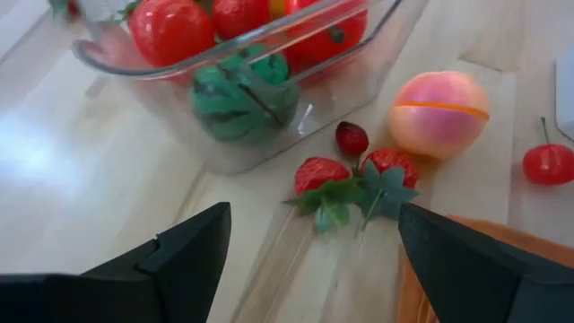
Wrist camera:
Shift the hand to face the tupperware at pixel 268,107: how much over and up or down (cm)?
left by 2.2, then up by 3.0
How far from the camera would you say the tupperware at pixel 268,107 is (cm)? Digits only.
16.3
